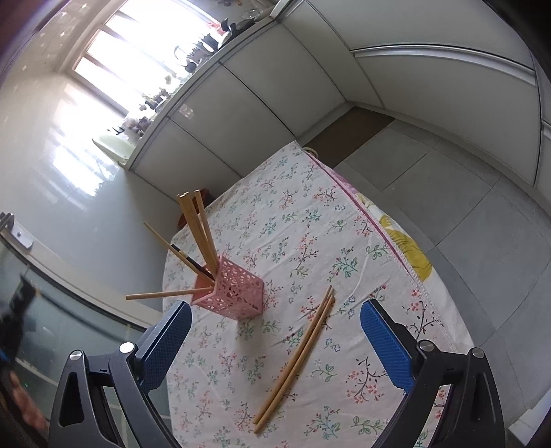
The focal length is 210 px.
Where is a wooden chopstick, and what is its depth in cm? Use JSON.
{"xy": [295, 356], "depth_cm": 25.1}
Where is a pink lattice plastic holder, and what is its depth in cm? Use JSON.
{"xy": [236, 296], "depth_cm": 31.7}
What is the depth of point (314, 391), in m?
0.211
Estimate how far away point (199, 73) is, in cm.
76.4
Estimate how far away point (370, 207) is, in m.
0.296
